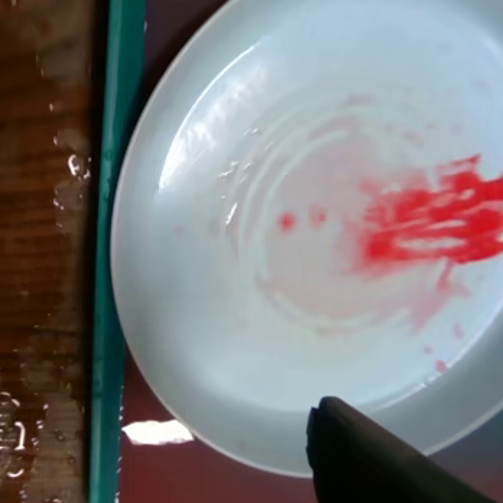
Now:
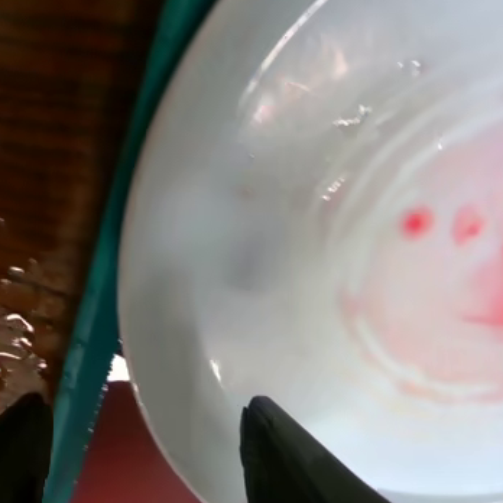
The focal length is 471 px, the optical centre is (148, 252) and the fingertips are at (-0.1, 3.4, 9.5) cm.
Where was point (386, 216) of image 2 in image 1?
[268, 222]
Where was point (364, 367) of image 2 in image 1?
[290, 325]
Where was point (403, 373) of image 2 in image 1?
[316, 321]
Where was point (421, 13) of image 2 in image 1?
[254, 100]
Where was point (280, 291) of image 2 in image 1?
[219, 290]
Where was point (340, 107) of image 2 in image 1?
[219, 166]
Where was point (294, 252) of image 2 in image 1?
[224, 259]
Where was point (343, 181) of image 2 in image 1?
[235, 208]
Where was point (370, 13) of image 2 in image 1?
[220, 109]
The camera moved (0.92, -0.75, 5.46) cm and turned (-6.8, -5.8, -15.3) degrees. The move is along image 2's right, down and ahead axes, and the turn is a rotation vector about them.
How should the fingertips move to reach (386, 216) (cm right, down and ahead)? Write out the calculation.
Match in image 1: (268, 222)
Lens distortion: small
Without the rotation = (268, 222) rotated by (6.8, 5.8, 15.3) degrees = (333, 205)
Disparity in x = 333 - 386 = -53 px
Pixels from centre = 333 - 148 = 185 px
Depth = (focal length × move right - pixels from centre × move ahead) / disparity = (471 × 0.92 - 185 × 5.46) / (-53) = (433.32 - 1010.1) / (-53) = -576.78 / (-53) = 10.9 cm
Right of the camera = (x - centre x) × depth / focal length = (386 - 148) × 10.9 / 471 = 5.5 cm
Down from the camera = (y - centre y) × depth / focal length = (216 - 252) × 10.9 / 471 = -0.8 cm
Offset = (right, down, depth) - fingertips = (5.5, -0.8, 10.9) - (-0.1, 3.4, 9.5) = (5.6, -4.2, 1.4) cm
Between the fingers? no
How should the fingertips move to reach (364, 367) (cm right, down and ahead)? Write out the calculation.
Match in image 1: (290, 325)
Lens distortion: small
Without the rotation = (290, 325) rotated by (6.8, 5.8, 15.3) degrees = (323, 312)
Disparity in y = 312 - 367 = -55 px
Pixels from centre = 312 - 252 = 60 px
Depth = (focal length × move down - pixels from centre × move ahead) / disparity = (471 × (-0.75) - 60 × 5.46) / (-55) = (-353.25 - 327.6) / (-55) = -680.85 / (-55) = 12.4 cm
Right of the camera = (x - centre x) × depth / focal length = (364 - 148) × 12.4 / 471 = 5.7 cm
Down from the camera = (y - centre y) × depth / focal length = (367 - 252) × 12.4 / 471 = 3.0 cm
Offset = (right, down, depth) - fingertips = (5.7, 3.0, 12.4) - (-0.1, 3.4, 9.5) = (5.8, -0.4, 2.9) cm
Between the fingers? no
